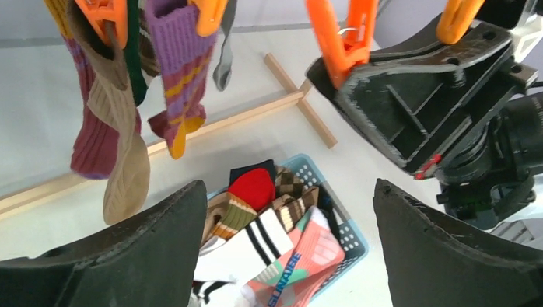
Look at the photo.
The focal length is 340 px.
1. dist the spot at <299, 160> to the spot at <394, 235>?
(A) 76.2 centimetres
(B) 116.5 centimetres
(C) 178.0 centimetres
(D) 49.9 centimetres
(D) 49.9 centimetres
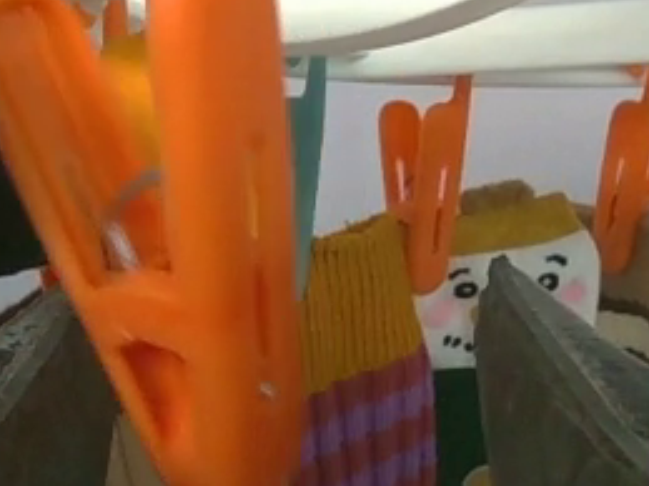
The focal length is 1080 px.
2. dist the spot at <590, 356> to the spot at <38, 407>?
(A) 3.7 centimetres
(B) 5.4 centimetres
(B) 5.4 centimetres
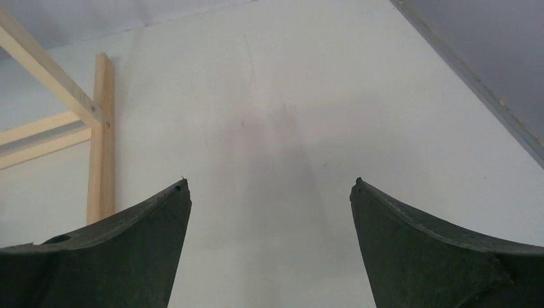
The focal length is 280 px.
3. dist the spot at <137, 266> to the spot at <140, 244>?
0.7 centimetres
